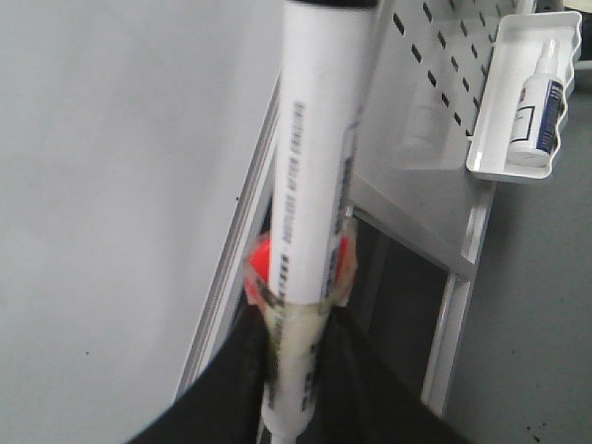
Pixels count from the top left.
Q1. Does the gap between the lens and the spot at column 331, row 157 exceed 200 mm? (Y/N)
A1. N

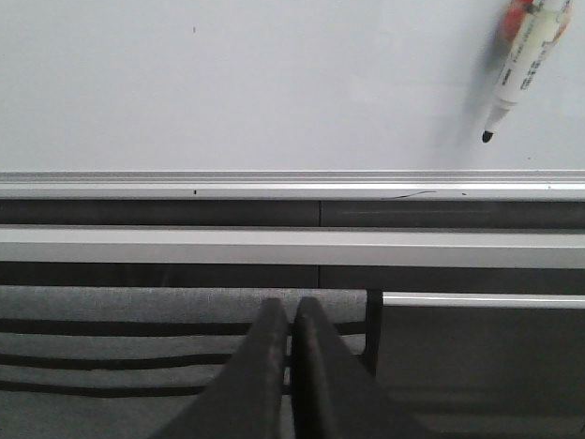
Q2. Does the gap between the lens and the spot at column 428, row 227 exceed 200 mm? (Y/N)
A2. Y

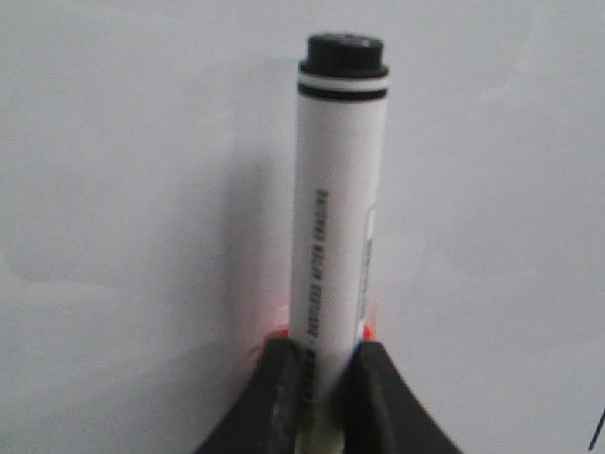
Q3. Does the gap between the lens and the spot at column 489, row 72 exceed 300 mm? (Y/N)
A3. N

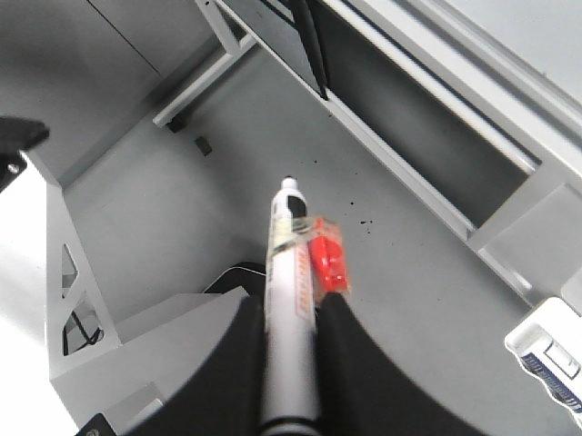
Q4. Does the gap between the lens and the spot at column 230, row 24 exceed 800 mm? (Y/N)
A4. Y

